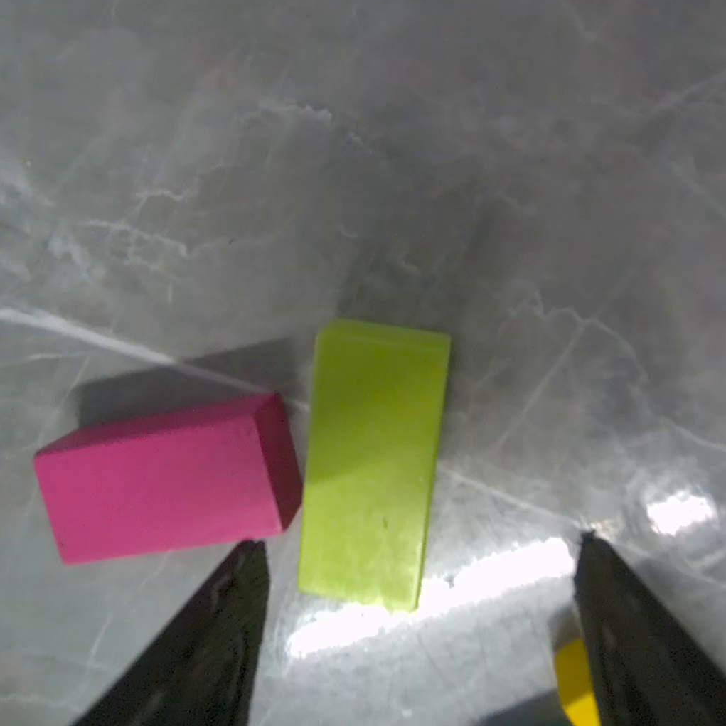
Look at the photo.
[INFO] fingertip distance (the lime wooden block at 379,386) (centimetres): 3
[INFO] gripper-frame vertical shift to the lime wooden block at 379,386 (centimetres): 2 up
